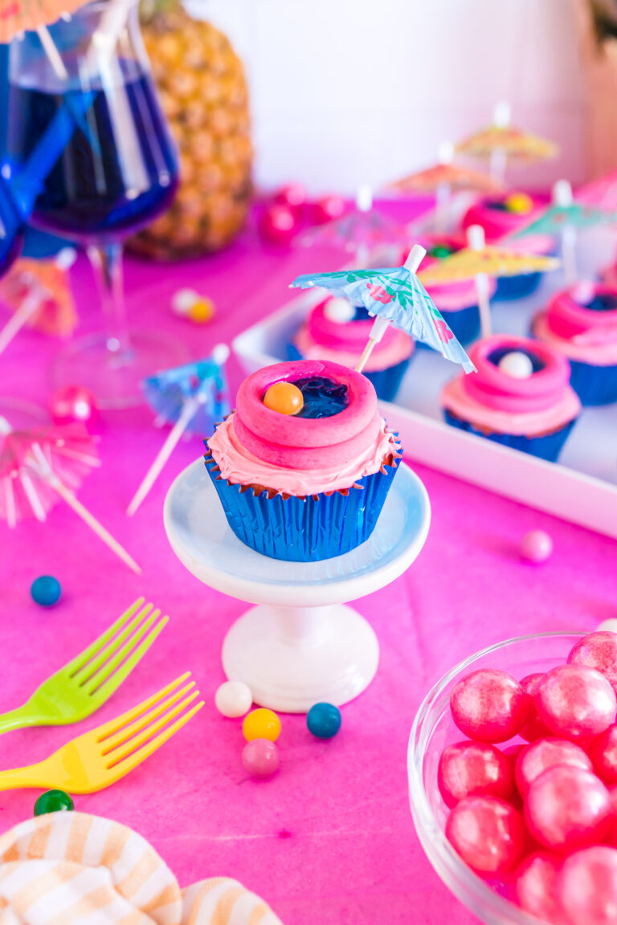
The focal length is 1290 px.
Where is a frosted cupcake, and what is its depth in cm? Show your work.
Location: (303, 460)
Edge pixels: (289, 560), (317, 360)
Size in pixels = sqrt((317 - 289)**2 + (560 - 360)**2) = 202 px
True size ~ 7.1 cm
Distance from the camera = focal length * true size / size in pixels = 1290 * 7.1 / 202 = 45.3 cm
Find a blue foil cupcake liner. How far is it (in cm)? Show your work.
Location: (304, 516)
Edge pixels: (226, 518), (380, 511)
Size in pixels = sqrt((380 - 226)**2 + (518 - 511)**2) = 154 px
True size ~ 5.4 cm
Distance from the camera = focal length * true size / size in pixels = 1290 * 5.4 / 154 = 45.2 cm
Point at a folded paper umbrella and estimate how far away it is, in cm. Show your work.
Location: (393, 305)
Edge pixels: (304, 274), (475, 366)
Size in pixels = sqrt((475 - 304)**2 + (366 - 274)**2) = 194 px
True size ~ 6.7 cm
Distance from the camera = focal length * true size / size in pixels = 1290 * 6.7 / 194 = 44.6 cm
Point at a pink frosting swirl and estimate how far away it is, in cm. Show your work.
Location: (304, 430)
Edge pixels: (233, 419), (379, 419)
Size in pixels = 379 - 233 = 146 px
True size ~ 5.1 cm
Distance from the camera = focal length * true size / size in pixels = 1290 * 5.1 / 146 = 45.1 cm
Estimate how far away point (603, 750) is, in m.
0.422
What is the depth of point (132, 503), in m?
0.606
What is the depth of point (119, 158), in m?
0.626
